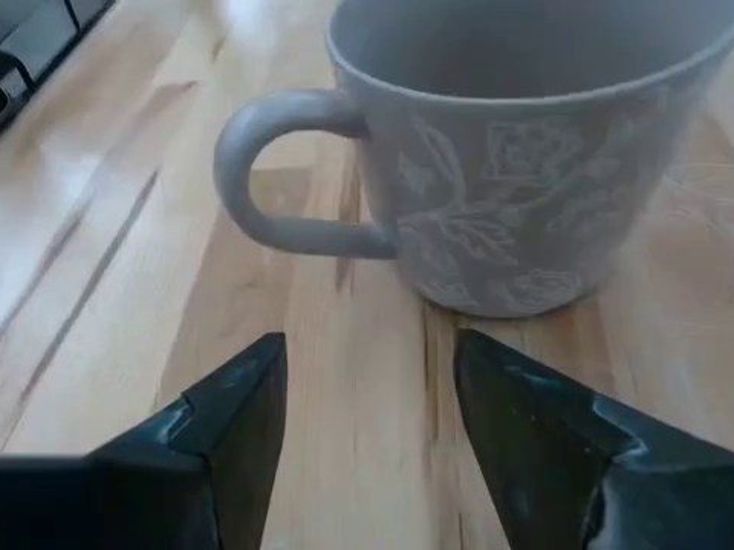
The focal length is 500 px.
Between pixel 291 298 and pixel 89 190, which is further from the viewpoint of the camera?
pixel 89 190

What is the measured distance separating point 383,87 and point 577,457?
3.40 inches

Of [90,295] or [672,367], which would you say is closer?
[672,367]

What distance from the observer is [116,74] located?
36.1 centimetres

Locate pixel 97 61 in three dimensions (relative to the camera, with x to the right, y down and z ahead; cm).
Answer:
(-21.7, -17.2, 38.0)

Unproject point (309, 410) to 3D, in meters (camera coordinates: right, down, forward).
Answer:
(-0.020, 0.046, 0.168)

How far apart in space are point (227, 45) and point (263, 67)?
0.186ft

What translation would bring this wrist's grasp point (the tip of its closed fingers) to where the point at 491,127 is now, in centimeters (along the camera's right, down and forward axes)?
(2.6, -5.0, 0.1)

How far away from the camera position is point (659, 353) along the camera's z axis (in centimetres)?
17.0

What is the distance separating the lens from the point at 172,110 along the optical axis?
313mm

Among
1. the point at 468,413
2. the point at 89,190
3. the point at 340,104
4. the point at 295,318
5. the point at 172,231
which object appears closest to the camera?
the point at 468,413

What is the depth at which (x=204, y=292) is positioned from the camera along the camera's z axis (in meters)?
0.21

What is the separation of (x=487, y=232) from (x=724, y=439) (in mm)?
92

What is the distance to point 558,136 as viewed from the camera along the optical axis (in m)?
0.11

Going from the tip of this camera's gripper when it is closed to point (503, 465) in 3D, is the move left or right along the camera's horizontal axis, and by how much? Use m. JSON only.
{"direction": "right", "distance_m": 0.022}

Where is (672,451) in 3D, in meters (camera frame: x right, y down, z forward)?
(0.035, 0.021, 0.061)

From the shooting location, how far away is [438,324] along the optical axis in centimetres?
18.5

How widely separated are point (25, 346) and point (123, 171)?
0.385 feet

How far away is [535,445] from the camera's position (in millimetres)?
75

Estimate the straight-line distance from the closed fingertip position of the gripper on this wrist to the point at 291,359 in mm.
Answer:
79

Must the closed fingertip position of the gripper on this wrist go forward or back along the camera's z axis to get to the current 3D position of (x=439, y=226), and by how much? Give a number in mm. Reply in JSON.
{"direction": "forward", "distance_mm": 33}

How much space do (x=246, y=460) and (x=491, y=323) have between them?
127mm

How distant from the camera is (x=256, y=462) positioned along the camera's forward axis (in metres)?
0.08

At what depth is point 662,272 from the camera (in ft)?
0.63

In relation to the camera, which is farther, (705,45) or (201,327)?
(201,327)

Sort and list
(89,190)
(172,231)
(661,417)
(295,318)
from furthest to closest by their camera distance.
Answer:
(89,190)
(172,231)
(295,318)
(661,417)

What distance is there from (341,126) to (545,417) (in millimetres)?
88
